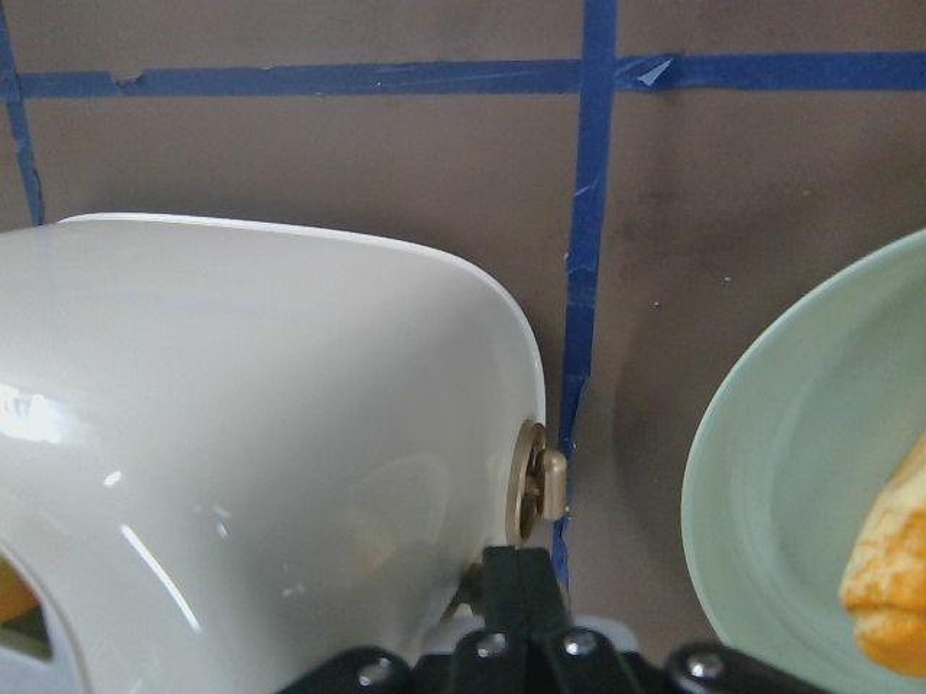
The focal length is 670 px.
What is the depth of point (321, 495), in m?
0.124
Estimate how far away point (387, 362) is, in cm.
15.6
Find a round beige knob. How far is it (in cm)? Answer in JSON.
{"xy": [534, 485], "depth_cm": 20.9}
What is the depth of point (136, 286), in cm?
17.1
